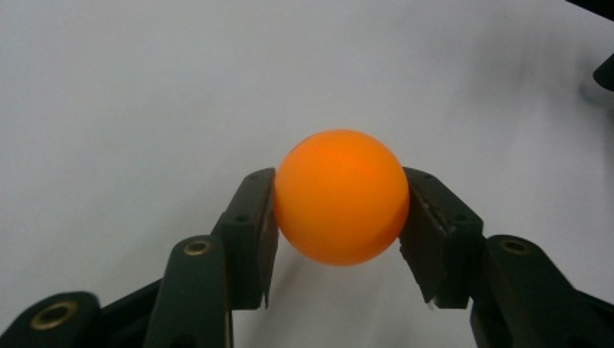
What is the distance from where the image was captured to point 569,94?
9.62 inches

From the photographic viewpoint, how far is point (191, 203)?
0.485 ft

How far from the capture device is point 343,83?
207 millimetres

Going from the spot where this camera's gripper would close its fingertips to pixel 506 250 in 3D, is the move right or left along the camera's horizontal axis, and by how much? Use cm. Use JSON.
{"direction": "right", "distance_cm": 3.0}

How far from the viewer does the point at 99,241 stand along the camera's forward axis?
0.132 m

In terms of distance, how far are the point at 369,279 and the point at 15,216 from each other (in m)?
0.156

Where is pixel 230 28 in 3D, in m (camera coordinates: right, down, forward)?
(-0.053, -0.101, 0.217)

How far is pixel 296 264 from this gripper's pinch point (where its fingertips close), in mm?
46

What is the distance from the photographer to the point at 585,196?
7.62 inches

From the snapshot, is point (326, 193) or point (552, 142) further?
point (552, 142)

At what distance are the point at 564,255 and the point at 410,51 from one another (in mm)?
165

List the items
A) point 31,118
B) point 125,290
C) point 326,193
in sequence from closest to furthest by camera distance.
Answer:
point 326,193 → point 125,290 → point 31,118

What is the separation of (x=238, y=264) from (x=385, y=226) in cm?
3.4

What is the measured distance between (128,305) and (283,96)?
5.95 inches

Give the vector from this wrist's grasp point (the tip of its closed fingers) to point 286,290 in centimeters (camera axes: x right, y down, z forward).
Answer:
(-1.9, 4.2, 2.1)

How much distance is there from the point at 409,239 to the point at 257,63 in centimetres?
16.1

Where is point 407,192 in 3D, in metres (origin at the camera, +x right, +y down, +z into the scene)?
(0.025, 0.004, 0.079)

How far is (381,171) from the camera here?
0.072 m

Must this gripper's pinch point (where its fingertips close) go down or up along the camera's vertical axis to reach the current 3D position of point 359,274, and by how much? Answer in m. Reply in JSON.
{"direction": "down", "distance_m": 0.038}

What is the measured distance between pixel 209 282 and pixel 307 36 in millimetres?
207

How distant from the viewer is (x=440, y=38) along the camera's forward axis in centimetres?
25.3

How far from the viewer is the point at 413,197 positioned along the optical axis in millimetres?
81

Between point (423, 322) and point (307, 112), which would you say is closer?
point (423, 322)

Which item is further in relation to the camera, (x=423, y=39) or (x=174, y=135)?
(x=423, y=39)

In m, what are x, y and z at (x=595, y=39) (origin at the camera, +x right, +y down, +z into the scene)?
(0.274, -0.127, 0.297)

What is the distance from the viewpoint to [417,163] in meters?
0.183

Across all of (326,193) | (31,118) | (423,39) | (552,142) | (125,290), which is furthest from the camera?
(423,39)
